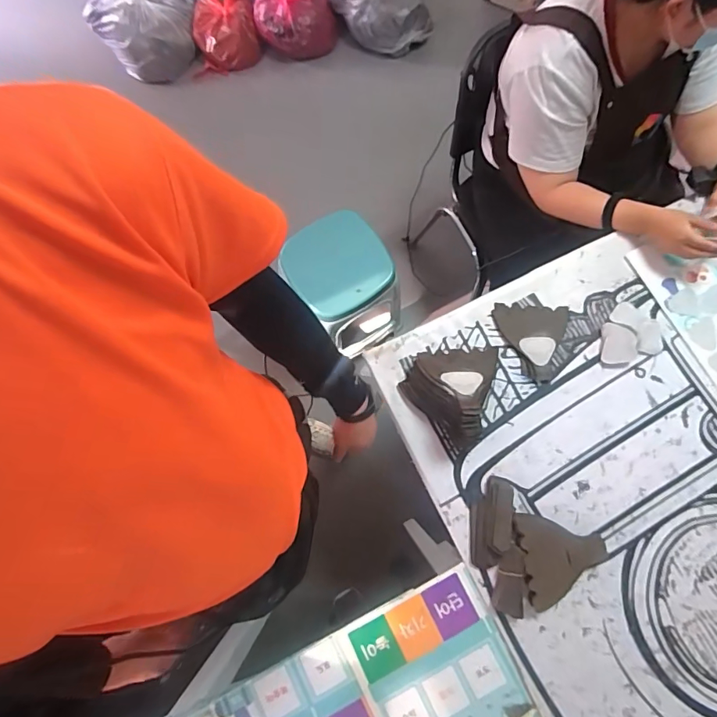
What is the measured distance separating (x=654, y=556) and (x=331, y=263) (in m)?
0.978

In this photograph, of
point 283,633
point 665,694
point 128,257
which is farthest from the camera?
point 283,633

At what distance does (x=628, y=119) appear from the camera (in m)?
0.974

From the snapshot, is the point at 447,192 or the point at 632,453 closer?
the point at 632,453

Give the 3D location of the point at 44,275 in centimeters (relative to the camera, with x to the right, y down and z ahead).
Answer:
(-15.0, -4.0, 21.4)

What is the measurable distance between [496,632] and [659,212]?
0.856 meters

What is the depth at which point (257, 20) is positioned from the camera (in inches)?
74.16

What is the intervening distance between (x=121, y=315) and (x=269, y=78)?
2172 millimetres

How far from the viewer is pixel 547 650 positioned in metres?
0.799

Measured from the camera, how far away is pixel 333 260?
1241 mm

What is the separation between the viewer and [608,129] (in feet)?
3.295

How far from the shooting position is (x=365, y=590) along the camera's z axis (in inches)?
61.73

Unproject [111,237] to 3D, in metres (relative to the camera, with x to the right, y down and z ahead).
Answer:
(-0.127, -0.062, 0.229)

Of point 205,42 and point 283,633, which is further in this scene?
point 205,42

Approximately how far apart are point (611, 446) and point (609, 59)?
0.754 m

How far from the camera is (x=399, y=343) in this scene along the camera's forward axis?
35.03 inches

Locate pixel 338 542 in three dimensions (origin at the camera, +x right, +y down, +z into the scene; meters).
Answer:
(-0.075, 0.693, 1.685)

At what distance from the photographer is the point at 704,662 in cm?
80.0

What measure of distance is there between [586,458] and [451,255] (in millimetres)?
974

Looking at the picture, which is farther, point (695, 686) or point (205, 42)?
point (205, 42)

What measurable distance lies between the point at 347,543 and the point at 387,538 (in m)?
0.162

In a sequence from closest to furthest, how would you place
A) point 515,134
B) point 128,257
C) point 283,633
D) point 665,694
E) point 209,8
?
point 128,257
point 665,694
point 515,134
point 283,633
point 209,8

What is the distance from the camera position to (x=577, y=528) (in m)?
0.826
